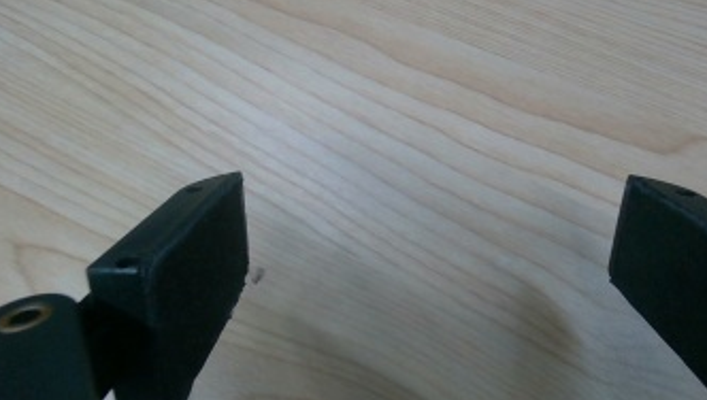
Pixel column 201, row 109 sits 15.1 centimetres from the camera.
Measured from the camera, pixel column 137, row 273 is 6.4 centimetres away.
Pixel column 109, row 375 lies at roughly 6.8 centimetres from the camera.
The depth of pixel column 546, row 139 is 13.7 centimetres.
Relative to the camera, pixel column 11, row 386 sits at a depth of 5.3 centimetres.
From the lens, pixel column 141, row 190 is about 13.8 centimetres away.
